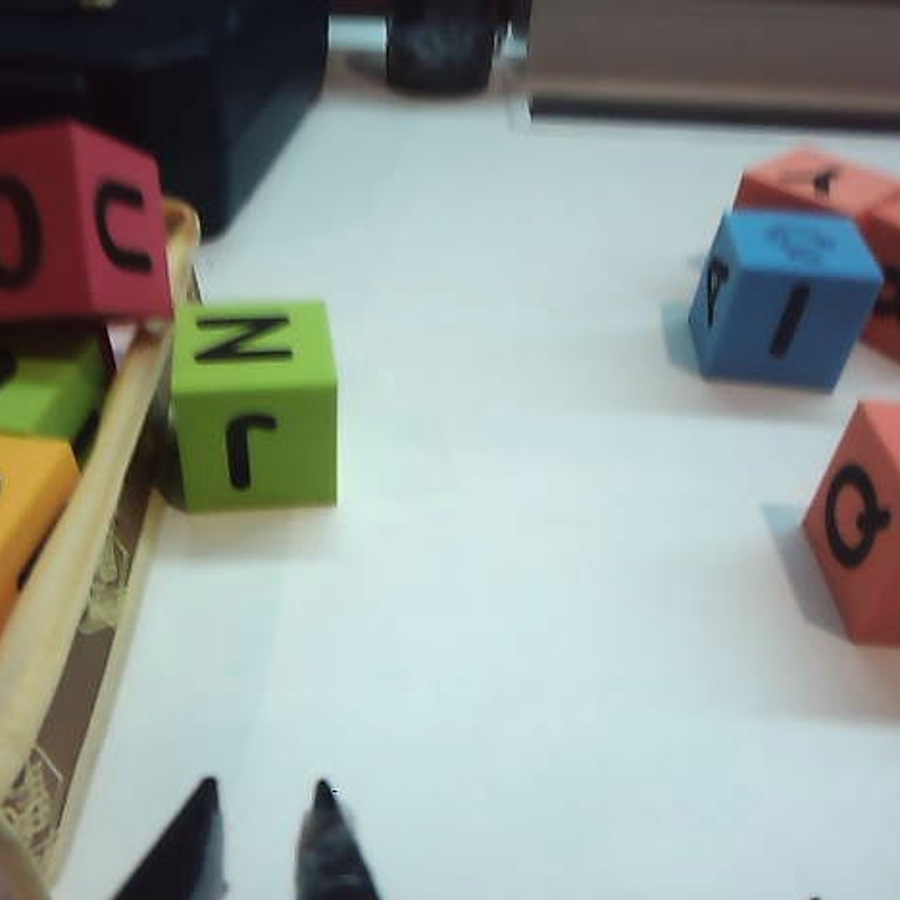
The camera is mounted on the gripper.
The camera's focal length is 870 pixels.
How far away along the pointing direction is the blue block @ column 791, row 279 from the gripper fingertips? It's 25.0 cm.
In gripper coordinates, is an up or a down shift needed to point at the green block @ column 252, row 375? In gripper coordinates, pointing straight at the green block @ column 252, row 375 requires the gripper to move down.
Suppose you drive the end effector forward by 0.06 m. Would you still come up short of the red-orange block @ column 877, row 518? Yep.
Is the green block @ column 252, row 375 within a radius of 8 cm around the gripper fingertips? Nope.
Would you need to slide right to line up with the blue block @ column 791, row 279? Yep.
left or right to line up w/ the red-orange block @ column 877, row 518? I'd say right.
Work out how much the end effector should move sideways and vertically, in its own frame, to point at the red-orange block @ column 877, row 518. You'd move 15.5 cm to the right and 5.2 cm down.
